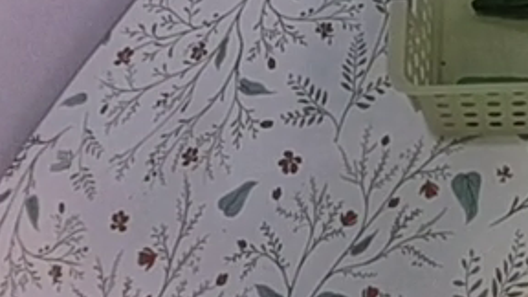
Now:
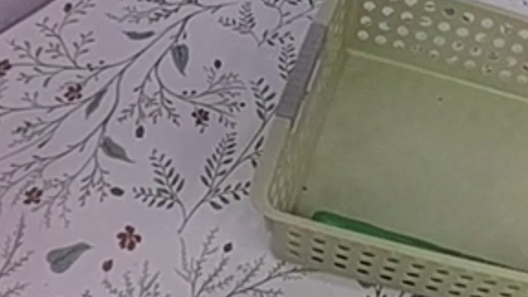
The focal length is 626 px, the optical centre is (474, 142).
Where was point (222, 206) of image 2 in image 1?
[369, 104]
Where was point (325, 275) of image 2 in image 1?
[485, 139]
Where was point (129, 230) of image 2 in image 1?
[288, 154]
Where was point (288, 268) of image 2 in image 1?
[448, 142]
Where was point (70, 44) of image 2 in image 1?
[181, 11]
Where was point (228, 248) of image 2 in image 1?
[385, 141]
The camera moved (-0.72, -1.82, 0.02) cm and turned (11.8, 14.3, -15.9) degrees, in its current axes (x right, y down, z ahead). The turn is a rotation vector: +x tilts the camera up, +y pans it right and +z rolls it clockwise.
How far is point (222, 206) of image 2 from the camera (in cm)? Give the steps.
Same point in image 1: (369, 104)
Lens distortion: too large to triangulate
Depth ~ 40.0 cm
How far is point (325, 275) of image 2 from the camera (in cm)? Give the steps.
Same point in image 1: (485, 139)
Lens distortion: too large to triangulate
Depth ~ 39.6 cm
